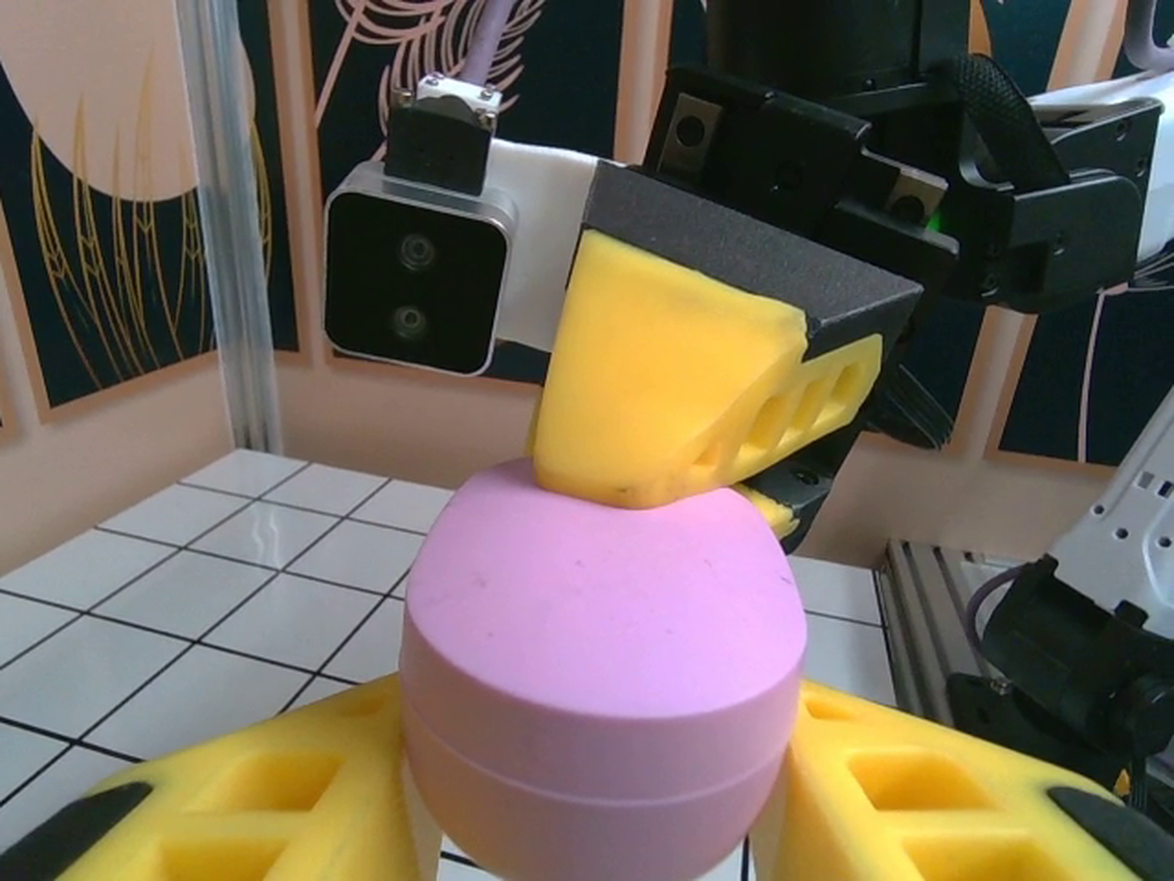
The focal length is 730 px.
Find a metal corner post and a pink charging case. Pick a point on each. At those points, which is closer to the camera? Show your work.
Metal corner post: pixel (210, 32), depth ≈ 69.7 cm
Pink charging case: pixel (600, 659), depth ≈ 6.3 cm
Comparison: 6.3 < 69.7
Answer: pink charging case
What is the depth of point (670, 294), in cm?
9.3
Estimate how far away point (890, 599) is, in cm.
64.2
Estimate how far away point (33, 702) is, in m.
0.462
